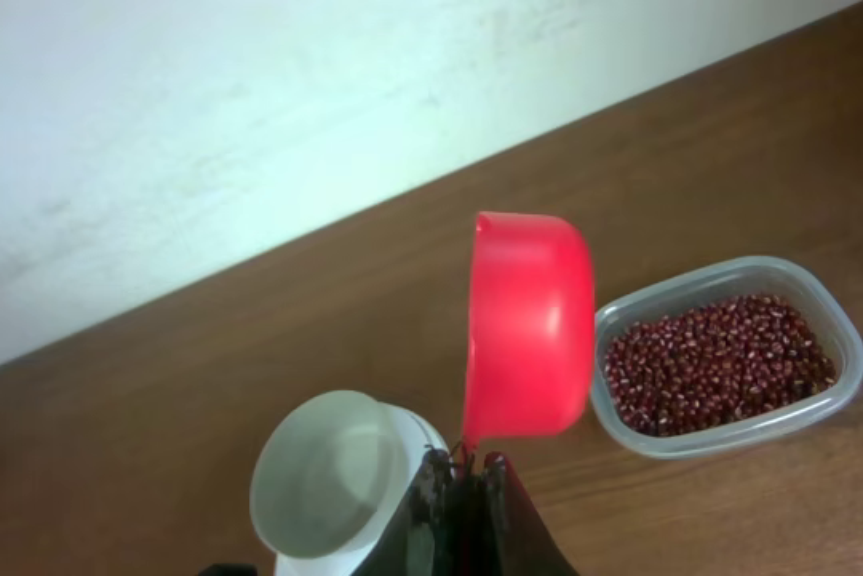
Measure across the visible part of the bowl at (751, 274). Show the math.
Real size ≈ 12.1 cm
Edge pixels: (695, 270), (749, 444)
Size in pixels = sqrt((749 - 695)^2 + (444 - 270)^2) = 182 px
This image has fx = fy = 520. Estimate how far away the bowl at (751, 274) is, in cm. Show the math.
Distance = focal length * real size / size in pixels = 520 * 12.1 / 182 = 34.6 cm
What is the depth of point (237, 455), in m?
0.514
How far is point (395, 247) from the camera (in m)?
0.610
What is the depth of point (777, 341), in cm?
34.5
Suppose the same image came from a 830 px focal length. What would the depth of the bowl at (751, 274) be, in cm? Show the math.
Distance = focal length * real size / size in pixels = 830 * 12.1 / 182 = 55.2 cm
